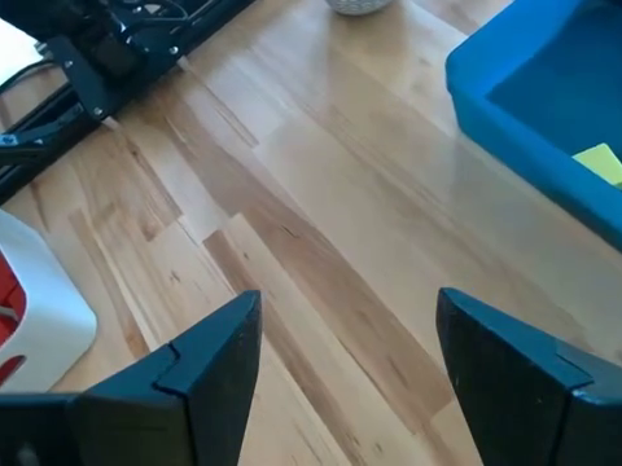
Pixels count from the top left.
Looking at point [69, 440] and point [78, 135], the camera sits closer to point [69, 440].
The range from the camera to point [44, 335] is 0.321 m.
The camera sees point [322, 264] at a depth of 0.341 m.
